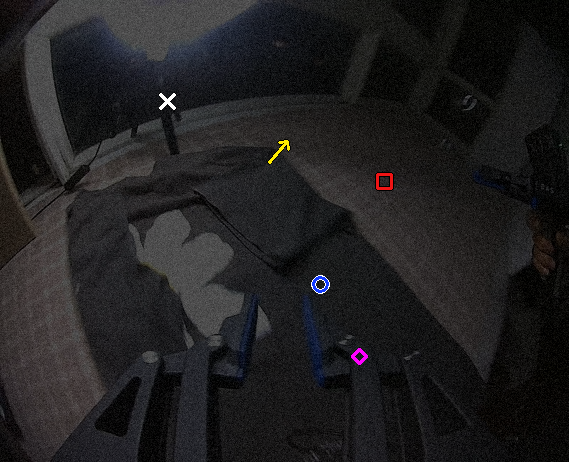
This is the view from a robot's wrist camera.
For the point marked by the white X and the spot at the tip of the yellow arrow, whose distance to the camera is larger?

The spot at the tip of the yellow arrow sits farther back.

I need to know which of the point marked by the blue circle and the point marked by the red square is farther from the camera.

That would be the point marked by the red square.

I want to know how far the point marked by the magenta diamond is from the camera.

Around 0.063 m.

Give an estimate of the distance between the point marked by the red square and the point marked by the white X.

Roughly 0.424 m.

